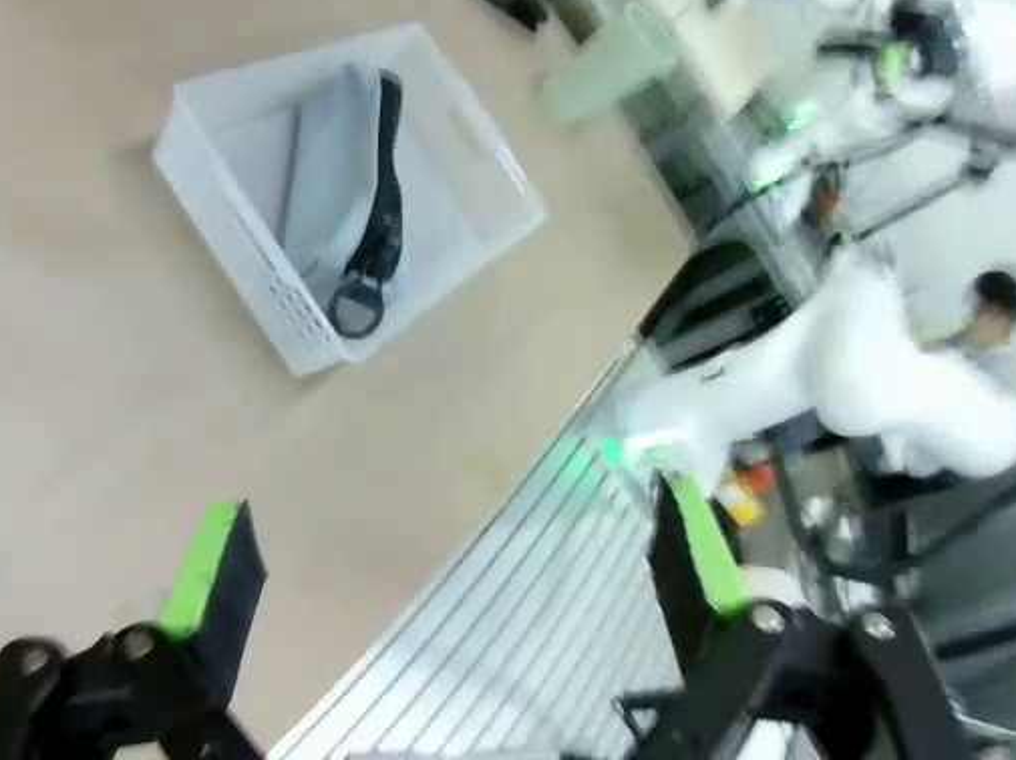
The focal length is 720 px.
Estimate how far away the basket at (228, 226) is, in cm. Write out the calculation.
Actual size: about 21.9 cm
Edge pixels: (269, 61), (431, 308)
Size in the image = sqrt((431 - 269)^2 + (308 - 61)^2) = 295 px
Depth = focal length * actual size / size in the image = 720 * 21.9 / 295 = 53.5 cm
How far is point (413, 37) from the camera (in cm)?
63.4
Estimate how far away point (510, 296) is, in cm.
71.8
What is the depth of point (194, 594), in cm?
10.8
